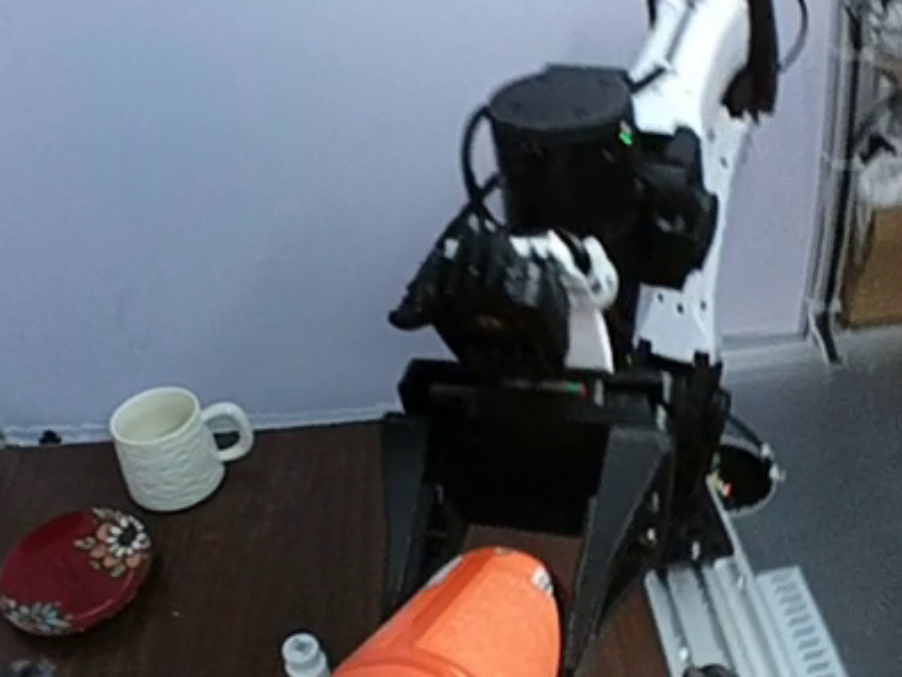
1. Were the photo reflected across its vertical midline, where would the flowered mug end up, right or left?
right
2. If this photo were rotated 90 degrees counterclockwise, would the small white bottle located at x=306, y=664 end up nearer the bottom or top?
bottom
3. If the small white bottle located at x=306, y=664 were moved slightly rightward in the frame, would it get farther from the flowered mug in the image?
yes
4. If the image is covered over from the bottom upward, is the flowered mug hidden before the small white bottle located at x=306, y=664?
no
